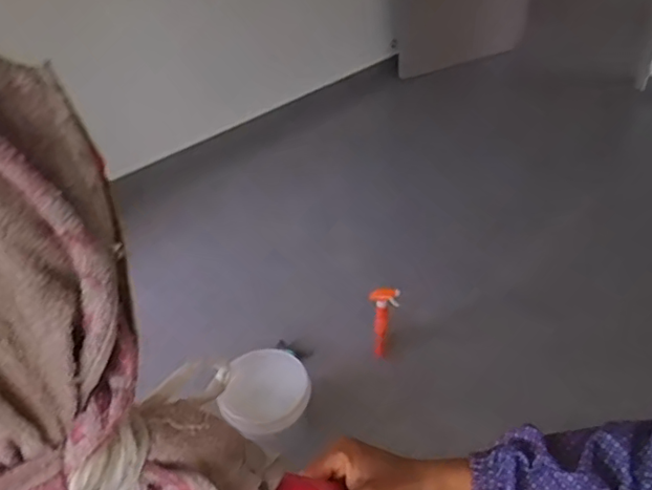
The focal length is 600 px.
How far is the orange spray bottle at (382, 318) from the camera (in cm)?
194.6
